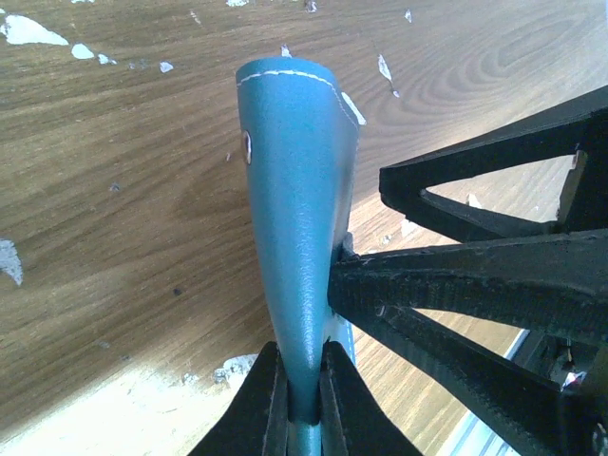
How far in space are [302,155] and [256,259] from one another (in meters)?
0.078

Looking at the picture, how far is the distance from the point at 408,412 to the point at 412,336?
5.43 inches

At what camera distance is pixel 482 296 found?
68mm

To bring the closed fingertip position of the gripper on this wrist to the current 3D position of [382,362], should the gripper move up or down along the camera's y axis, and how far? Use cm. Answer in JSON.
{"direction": "down", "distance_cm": 3.2}

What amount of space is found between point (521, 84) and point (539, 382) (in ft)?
0.856

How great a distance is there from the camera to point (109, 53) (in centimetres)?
10.9

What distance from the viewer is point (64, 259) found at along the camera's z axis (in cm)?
10.4

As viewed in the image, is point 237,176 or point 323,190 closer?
point 323,190

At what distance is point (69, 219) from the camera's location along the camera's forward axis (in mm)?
104

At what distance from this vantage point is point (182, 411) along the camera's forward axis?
0.415ft

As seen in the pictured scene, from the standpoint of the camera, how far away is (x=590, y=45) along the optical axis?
0.364m

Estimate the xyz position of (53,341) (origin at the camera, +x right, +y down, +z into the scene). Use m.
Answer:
(-0.069, 0.031, 0.103)

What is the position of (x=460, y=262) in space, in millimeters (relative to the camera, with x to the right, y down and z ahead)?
(31, 6, 74)

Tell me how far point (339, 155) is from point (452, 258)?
0.104 ft

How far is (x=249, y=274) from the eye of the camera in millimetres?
140

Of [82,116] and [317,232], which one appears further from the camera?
[82,116]

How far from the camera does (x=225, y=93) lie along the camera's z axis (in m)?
0.131

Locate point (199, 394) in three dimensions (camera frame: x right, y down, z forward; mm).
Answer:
(-36, 57, 130)

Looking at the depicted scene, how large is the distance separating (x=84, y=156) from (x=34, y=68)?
2.5 centimetres

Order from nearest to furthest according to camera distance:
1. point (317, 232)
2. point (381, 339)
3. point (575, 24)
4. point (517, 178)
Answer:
1. point (317, 232)
2. point (381, 339)
3. point (517, 178)
4. point (575, 24)

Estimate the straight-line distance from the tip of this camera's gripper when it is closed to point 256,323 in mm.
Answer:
51

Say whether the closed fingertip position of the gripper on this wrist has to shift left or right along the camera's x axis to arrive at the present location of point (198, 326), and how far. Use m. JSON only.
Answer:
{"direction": "left", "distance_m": 0.037}

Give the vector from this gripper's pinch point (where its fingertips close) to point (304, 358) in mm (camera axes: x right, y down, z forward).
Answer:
(0, -9, -22)

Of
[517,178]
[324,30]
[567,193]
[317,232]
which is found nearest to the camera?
[317,232]

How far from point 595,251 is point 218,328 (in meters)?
0.111

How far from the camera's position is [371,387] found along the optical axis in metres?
0.186

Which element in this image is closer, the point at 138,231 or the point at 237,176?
the point at 138,231
